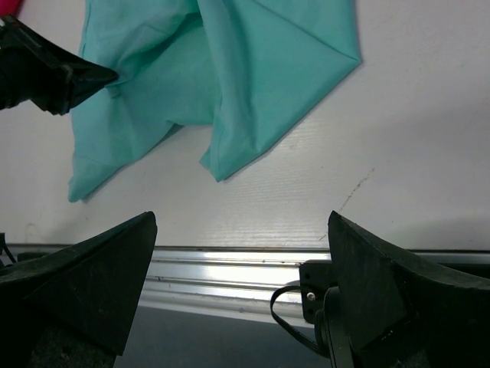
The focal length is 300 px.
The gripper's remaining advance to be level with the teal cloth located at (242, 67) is 27 cm.
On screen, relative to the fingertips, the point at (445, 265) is lower.
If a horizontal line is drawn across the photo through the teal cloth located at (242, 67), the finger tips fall below it.
